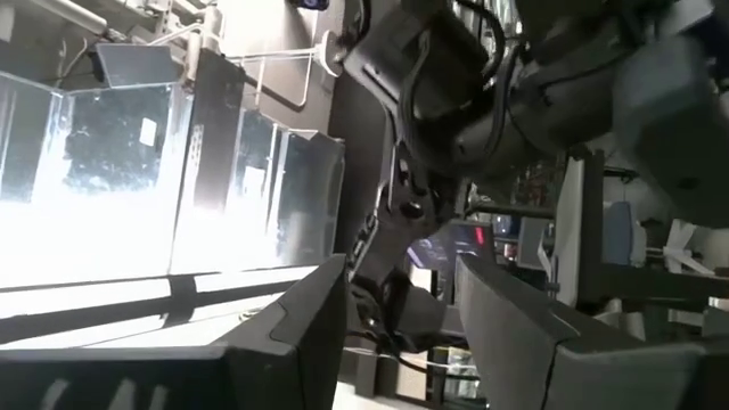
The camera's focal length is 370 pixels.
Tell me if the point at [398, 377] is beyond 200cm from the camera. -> Yes
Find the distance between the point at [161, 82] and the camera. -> 165cm
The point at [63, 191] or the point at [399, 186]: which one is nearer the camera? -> The point at [399, 186]
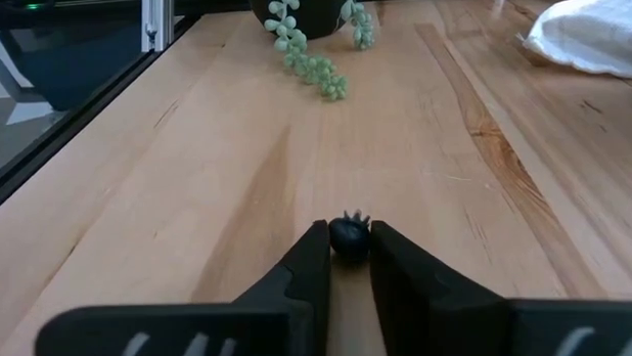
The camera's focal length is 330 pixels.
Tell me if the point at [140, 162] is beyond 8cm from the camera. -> Yes
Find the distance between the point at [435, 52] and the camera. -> 23cm
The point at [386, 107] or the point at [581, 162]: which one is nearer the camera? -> The point at [581, 162]
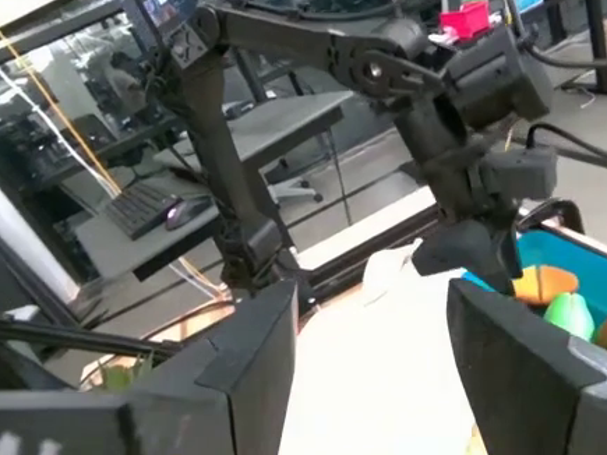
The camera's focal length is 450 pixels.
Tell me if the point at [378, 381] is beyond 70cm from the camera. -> No
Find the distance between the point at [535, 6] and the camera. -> 226cm
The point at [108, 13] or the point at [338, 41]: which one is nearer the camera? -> The point at [338, 41]
